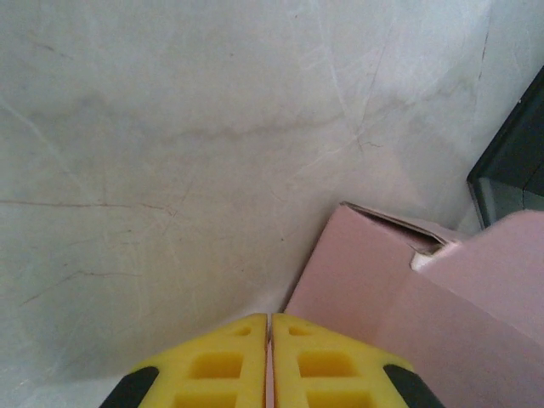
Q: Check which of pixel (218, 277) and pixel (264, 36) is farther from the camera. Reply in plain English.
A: Pixel (218, 277) is the farther one.
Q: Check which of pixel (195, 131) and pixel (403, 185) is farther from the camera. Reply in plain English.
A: Pixel (403, 185) is the farther one.
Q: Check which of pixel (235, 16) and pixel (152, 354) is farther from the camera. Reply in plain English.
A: Pixel (152, 354) is the farther one.
